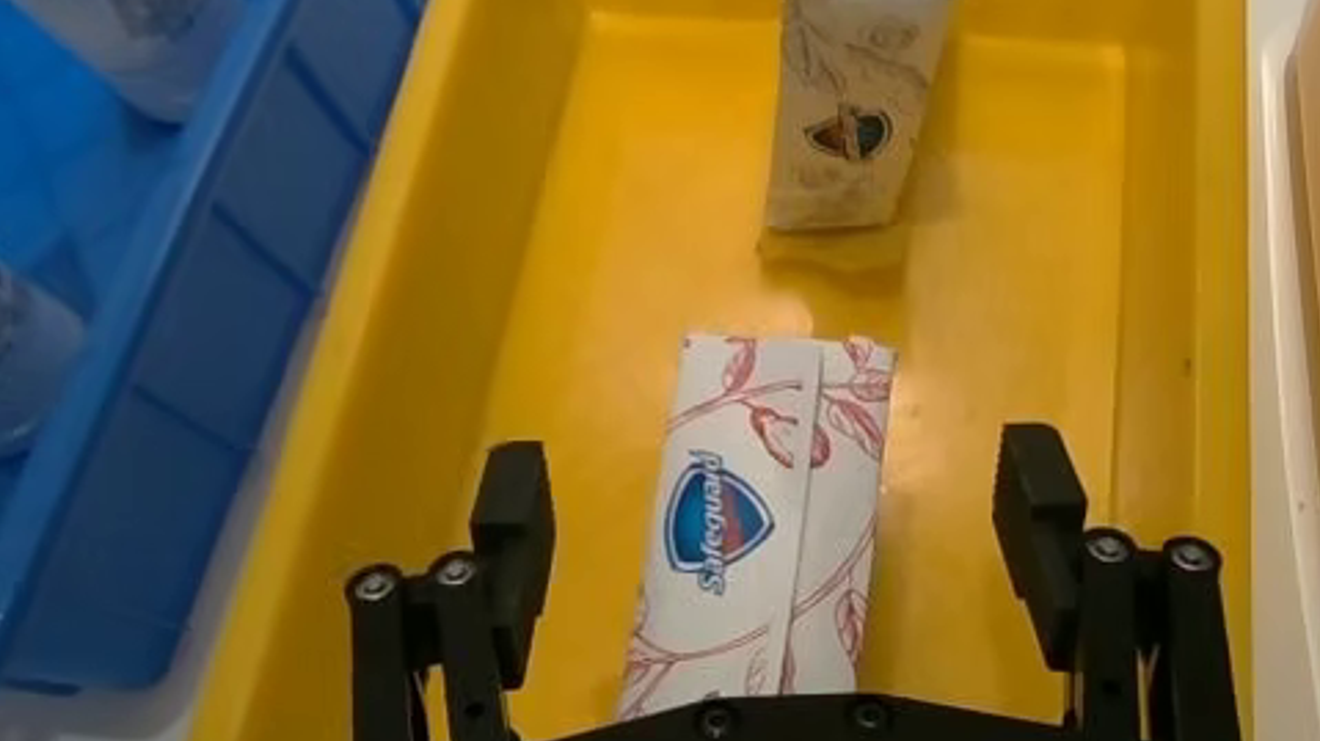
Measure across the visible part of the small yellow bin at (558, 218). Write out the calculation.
True size ≈ 18.0 cm
Edge pixels: (323, 330), (1244, 330)
Size in the image = 1244 - 323 = 921 px
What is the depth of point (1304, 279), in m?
0.28
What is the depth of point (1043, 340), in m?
0.27
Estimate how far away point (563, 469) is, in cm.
27.4
